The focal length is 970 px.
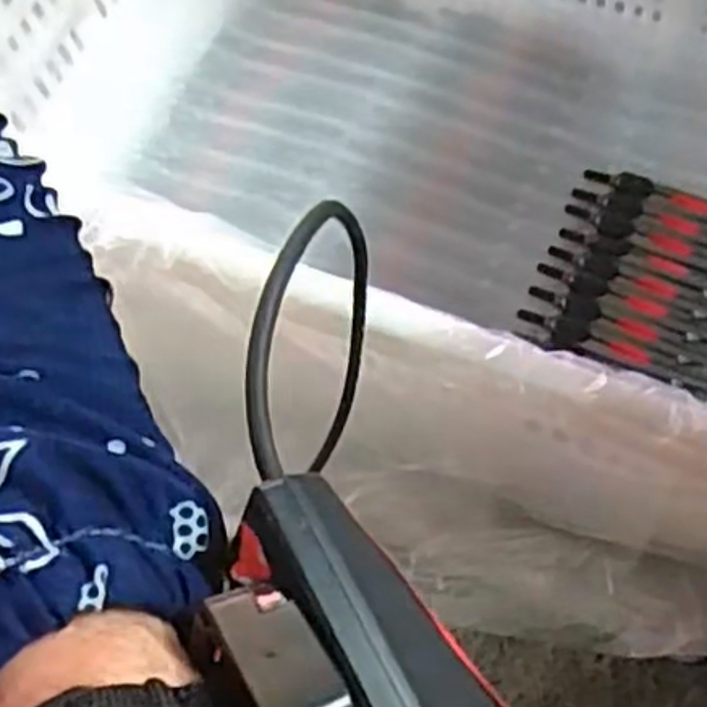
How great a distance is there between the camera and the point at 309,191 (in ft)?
2.06

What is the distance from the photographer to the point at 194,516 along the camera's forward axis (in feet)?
0.65

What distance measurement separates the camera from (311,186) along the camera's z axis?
0.63 meters

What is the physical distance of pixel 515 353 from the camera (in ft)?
1.13

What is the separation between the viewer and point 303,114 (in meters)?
0.64

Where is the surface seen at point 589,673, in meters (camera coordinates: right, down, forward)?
(0.198, 0.265, 0.791)

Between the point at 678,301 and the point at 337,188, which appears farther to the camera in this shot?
the point at 337,188

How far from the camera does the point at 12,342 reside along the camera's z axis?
0.697ft

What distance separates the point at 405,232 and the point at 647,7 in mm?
205

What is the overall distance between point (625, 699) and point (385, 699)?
695mm

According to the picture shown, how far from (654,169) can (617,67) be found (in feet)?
0.29

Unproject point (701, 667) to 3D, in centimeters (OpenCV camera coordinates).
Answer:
(28.8, 25.8, 77.7)

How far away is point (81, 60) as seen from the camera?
606 millimetres

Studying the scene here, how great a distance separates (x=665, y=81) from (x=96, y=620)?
1.838ft

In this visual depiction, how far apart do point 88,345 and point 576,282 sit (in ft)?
1.30

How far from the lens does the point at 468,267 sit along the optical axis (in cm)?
58.9

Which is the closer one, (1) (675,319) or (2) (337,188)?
(1) (675,319)

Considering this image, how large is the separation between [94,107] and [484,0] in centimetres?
26.3

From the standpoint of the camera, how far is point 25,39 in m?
0.56

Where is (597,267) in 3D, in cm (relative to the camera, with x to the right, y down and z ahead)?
(14.7, -5.1, 56.7)
